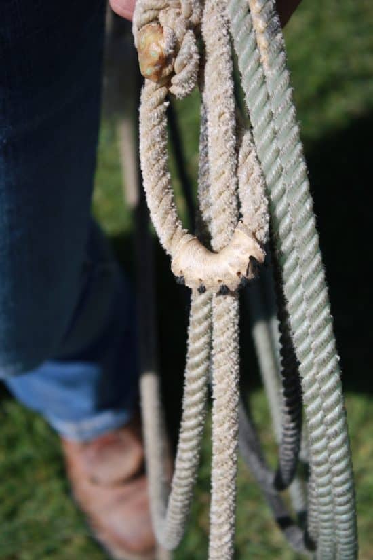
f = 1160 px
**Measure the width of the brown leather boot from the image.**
About 0.12 m, judging by the image.

